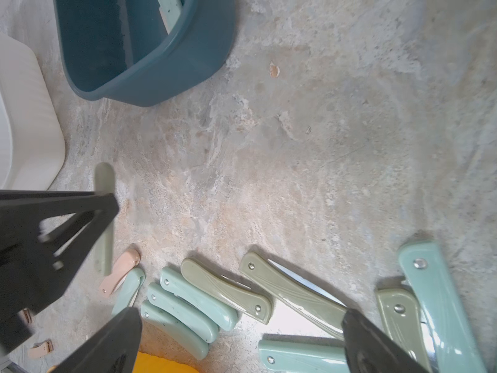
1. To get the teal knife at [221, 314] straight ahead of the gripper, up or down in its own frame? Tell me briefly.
Shift down.
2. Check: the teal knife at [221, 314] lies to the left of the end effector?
Yes.
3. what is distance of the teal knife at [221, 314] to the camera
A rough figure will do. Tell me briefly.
The teal knife at [221, 314] sits 20 centimeters from the camera.
